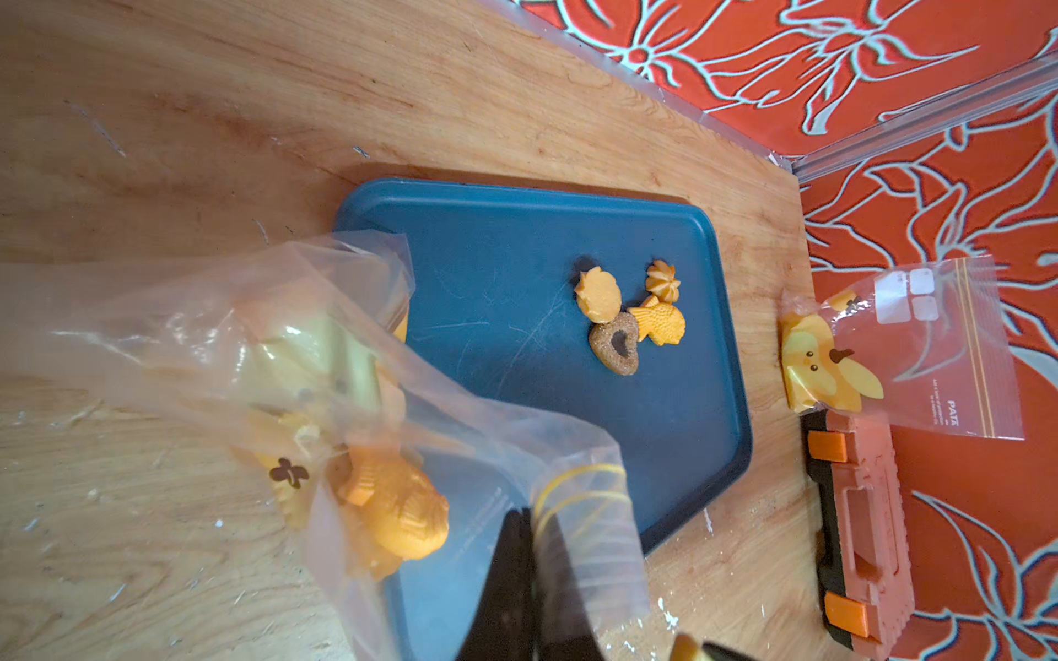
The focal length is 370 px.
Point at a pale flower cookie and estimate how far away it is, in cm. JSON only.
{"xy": [597, 292], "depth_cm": 28.3}
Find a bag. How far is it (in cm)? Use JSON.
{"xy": [898, 350], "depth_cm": 42.0}
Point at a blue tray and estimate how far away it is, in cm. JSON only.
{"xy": [501, 244], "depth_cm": 25.6}
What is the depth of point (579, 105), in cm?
32.9
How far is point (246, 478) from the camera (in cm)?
16.6
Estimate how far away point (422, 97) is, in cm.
24.1
